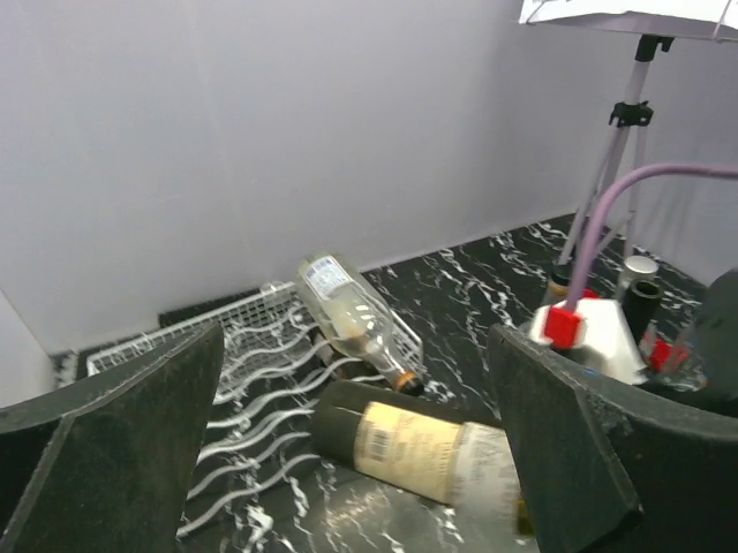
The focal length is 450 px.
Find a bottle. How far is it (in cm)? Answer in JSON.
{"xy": [352, 316], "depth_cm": 57.3}
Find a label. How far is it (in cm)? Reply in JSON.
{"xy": [404, 448], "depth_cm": 33.6}
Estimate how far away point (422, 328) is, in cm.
78.8
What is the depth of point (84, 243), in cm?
70.7
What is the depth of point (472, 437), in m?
0.325
